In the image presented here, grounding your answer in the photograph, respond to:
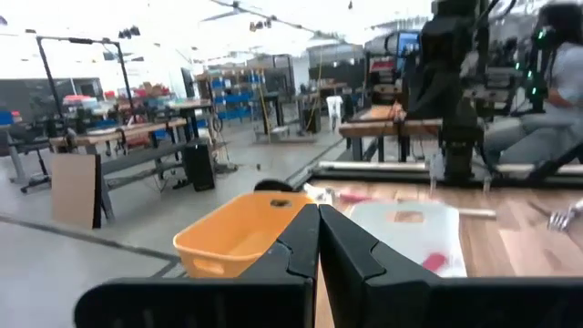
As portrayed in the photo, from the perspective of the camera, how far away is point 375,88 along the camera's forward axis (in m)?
0.449

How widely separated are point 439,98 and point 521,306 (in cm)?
38.5

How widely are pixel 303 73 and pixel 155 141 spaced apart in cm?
286.0

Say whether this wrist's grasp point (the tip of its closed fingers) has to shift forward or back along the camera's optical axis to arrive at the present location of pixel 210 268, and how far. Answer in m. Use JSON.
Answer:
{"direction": "forward", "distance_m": 0.226}

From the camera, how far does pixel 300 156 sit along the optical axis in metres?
4.631

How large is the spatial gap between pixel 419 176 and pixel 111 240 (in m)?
2.740

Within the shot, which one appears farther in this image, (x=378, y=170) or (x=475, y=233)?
(x=378, y=170)

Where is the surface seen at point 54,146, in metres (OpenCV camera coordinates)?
(-2.509, -0.215, 3.061)

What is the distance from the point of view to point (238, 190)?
3557 mm

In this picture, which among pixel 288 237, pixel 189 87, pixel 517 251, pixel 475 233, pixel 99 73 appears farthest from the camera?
pixel 189 87

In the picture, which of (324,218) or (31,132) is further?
(31,132)

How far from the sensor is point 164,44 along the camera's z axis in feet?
15.648

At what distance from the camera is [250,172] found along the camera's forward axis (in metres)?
4.241

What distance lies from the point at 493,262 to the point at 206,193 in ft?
11.273

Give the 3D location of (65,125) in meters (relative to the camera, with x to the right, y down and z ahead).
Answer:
(-2.393, -0.435, 3.060)

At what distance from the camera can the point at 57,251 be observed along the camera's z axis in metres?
2.440

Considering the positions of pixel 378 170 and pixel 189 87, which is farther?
pixel 189 87

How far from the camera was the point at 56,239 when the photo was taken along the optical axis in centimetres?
267.6

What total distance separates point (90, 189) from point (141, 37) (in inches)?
110.58

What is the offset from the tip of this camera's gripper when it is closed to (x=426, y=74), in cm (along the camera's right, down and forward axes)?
(16.5, -14.1, 27.7)

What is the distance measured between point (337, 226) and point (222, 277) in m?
0.286

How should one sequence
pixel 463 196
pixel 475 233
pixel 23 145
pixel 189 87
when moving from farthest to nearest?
1. pixel 189 87
2. pixel 23 145
3. pixel 463 196
4. pixel 475 233

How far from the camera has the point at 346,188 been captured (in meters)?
0.751

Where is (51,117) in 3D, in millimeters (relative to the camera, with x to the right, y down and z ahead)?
(-2638, -532, 3182)

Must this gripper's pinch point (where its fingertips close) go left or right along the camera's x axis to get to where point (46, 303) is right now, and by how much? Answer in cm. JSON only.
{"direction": "left", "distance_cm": 153.2}

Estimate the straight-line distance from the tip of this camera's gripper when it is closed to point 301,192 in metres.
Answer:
0.634

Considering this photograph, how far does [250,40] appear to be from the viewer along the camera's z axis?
5364 millimetres
